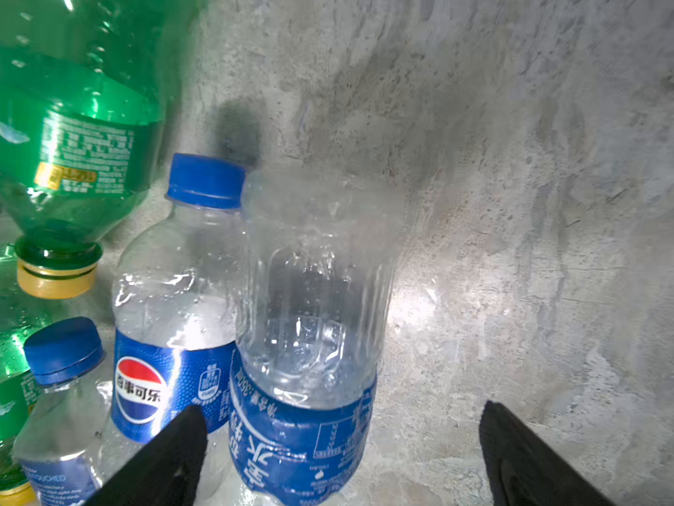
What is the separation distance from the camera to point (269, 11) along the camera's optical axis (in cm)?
13.3

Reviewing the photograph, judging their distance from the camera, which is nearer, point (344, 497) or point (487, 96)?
point (487, 96)

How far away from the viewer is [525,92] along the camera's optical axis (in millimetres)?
123

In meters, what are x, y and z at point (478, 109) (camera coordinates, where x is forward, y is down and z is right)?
(0.128, -0.056, 0.059)

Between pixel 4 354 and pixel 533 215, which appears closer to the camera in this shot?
pixel 533 215

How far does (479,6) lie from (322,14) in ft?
0.20

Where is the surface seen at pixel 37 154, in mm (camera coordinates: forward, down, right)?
(111, -32, -104)

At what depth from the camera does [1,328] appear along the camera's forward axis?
0.17m

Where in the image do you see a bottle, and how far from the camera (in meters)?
[307, 336], 0.111 meters

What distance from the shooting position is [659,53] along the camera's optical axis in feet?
0.36

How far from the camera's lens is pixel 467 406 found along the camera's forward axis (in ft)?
0.55

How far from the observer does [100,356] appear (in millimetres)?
182

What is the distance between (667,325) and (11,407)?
0.33m

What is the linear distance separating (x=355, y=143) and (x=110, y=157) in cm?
9.9

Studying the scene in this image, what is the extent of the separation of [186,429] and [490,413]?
0.08m

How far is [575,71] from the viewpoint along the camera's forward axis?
11.8 centimetres

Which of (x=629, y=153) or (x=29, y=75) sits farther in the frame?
(x=629, y=153)

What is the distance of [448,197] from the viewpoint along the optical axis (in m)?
0.14
